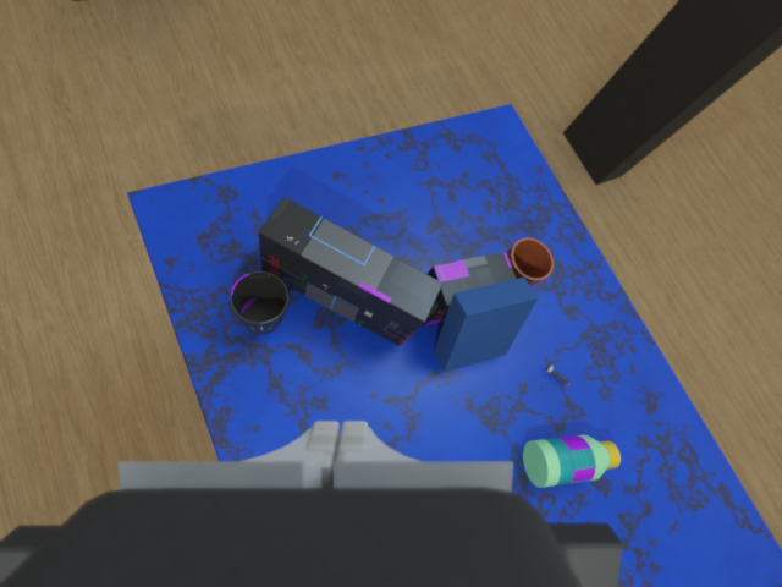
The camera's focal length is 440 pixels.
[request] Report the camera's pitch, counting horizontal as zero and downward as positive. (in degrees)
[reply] Around 66 degrees.
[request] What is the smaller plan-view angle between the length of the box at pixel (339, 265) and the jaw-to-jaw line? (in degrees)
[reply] Around 25 degrees.
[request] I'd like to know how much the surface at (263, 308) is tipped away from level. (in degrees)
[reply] Around 0 degrees.
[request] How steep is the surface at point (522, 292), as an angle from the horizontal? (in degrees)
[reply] Around 21 degrees.
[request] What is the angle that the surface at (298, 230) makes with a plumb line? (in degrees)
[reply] Around 90 degrees.
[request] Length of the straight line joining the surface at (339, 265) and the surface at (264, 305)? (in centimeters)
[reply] Around 13 cm.
